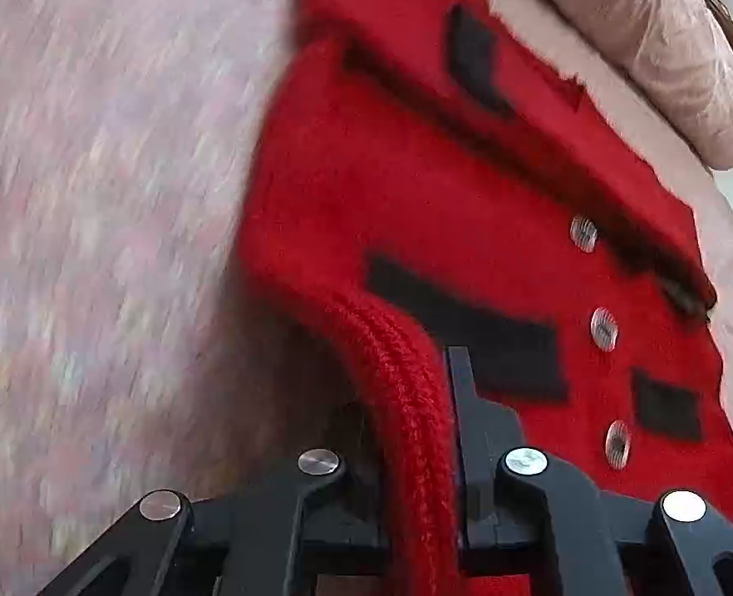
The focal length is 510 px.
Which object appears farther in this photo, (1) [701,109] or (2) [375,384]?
(1) [701,109]

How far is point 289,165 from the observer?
0.183 m

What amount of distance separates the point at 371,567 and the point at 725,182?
232.9 cm

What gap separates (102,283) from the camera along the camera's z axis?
5.33 inches

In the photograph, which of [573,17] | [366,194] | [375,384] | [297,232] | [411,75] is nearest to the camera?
[375,384]

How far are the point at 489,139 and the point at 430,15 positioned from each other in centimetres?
9.3

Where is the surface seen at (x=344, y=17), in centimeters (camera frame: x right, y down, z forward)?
(-1.3, -13.2, 21.6)

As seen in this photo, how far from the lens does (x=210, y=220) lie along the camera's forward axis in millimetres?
166

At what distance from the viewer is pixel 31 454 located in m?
0.106

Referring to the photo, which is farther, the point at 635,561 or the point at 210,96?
the point at 210,96

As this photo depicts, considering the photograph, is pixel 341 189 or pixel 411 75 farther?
pixel 411 75

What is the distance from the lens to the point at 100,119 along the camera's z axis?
0.490ft

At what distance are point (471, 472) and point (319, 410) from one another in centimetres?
8.9

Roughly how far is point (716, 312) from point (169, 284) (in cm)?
58.1

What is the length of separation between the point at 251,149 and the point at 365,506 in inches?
5.77

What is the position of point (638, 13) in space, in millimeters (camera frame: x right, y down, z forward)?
(361, -375, 536)

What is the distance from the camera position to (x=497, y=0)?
17.41 inches

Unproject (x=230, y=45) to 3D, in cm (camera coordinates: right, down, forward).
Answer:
(-6.2, -10.8, 19.9)

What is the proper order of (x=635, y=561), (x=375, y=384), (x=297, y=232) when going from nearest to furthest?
(x=635, y=561) < (x=375, y=384) < (x=297, y=232)

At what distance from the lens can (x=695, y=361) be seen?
14.33 inches

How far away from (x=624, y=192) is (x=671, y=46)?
48.2cm

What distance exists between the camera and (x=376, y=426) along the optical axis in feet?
0.314

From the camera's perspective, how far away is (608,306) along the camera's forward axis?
0.986 feet
